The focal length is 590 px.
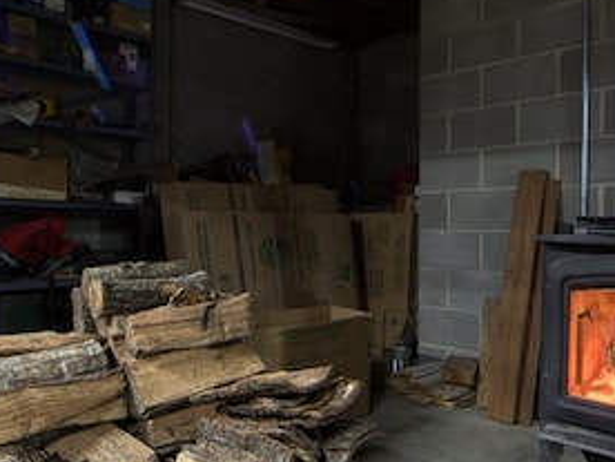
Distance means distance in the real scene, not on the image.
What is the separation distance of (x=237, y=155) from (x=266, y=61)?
847 mm

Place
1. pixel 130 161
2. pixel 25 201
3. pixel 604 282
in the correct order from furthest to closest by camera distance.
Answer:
1. pixel 130 161
2. pixel 25 201
3. pixel 604 282

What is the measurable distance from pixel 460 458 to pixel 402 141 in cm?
322

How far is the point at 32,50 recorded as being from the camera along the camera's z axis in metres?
3.60

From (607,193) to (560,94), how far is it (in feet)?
1.76

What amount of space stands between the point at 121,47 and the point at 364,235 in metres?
1.90

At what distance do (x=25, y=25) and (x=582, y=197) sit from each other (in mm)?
3114

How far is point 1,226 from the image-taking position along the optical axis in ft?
12.5

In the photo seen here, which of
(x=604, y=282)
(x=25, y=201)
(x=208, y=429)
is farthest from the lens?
(x=25, y=201)

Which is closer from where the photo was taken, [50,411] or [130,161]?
[50,411]

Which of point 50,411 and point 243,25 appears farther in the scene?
point 243,25

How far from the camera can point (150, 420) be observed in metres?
2.04

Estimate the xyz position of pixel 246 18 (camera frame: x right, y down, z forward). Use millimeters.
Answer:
(-397, -1586, 4648)

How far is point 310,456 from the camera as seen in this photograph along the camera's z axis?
5.58 ft

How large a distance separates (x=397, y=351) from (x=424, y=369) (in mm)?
327

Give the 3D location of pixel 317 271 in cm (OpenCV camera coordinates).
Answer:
(11, 27, 406)

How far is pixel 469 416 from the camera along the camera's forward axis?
272 centimetres

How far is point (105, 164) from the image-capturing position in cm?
411

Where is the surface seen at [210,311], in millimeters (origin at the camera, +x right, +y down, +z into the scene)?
(-302, 277, 2170)

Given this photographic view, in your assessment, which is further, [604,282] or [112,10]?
[112,10]

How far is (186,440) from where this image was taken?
205 cm

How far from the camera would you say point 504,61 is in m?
2.88

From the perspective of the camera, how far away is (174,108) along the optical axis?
14.6ft
